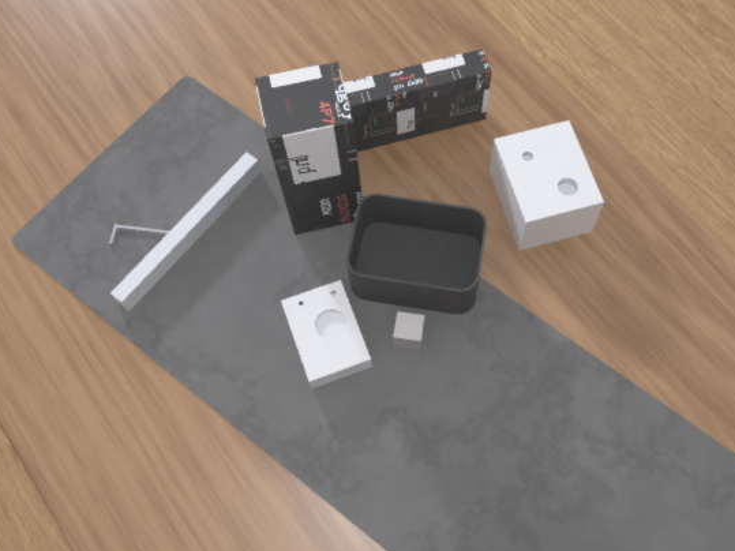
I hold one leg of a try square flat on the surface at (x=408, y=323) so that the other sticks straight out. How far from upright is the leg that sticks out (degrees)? 0°
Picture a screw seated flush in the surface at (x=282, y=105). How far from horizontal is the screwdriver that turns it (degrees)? 90°
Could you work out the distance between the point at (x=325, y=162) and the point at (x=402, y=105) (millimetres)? 120 millimetres
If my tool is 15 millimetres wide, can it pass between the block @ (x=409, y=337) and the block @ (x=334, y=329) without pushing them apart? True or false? true
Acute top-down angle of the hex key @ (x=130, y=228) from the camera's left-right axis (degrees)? 9°
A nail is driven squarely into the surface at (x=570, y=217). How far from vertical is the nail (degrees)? 89°
